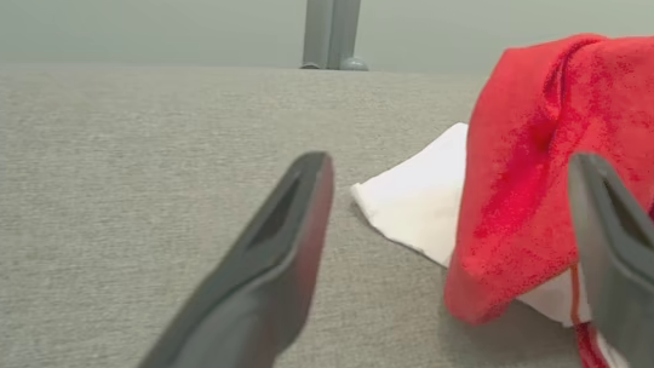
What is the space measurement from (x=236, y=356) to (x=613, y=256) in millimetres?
52

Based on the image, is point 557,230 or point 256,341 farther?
point 557,230

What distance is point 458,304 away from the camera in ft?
0.729

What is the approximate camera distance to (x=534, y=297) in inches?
10.16

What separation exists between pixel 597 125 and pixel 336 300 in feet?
0.424

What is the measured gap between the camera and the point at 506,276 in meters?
0.206

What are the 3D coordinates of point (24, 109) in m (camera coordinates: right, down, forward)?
(-0.170, -0.044, 0.367)

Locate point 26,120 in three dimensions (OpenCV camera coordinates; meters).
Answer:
(-0.164, -0.036, 0.357)

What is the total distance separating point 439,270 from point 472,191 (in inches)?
2.46

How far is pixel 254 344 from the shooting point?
0.253 feet

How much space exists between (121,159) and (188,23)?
44.1cm

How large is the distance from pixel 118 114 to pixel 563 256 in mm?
275

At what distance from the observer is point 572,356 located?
0.241 metres

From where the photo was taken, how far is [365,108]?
41.0cm

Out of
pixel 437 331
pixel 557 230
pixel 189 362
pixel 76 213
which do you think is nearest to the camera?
pixel 189 362

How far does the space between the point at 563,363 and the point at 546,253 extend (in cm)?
6.6

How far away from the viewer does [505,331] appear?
0.817ft

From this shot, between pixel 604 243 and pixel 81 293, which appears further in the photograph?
pixel 81 293

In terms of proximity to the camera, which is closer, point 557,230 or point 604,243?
point 604,243

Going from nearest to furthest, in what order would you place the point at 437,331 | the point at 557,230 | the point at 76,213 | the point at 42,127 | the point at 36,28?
the point at 557,230
the point at 437,331
the point at 76,213
the point at 42,127
the point at 36,28

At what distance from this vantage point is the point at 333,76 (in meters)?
0.459

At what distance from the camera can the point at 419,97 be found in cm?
43.6

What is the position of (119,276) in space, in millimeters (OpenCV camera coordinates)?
(-82, 37, 261)
